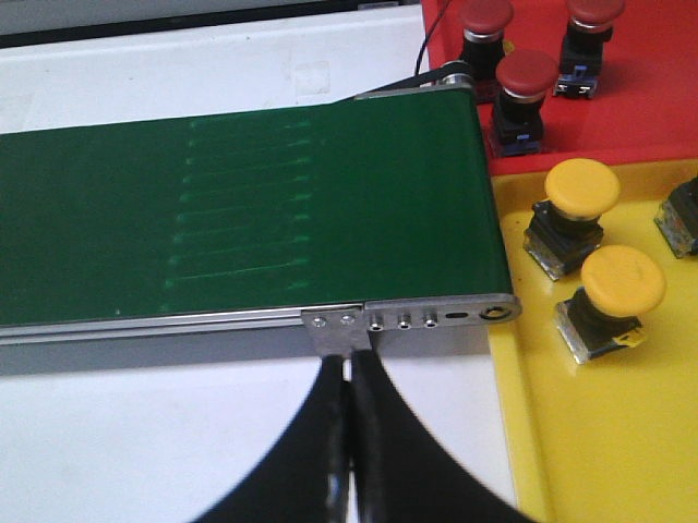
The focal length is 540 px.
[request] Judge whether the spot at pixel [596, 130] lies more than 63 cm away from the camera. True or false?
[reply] false
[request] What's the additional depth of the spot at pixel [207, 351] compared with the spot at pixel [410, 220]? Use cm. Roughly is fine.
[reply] about 5 cm
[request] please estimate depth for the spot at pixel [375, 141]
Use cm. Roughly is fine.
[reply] about 34 cm
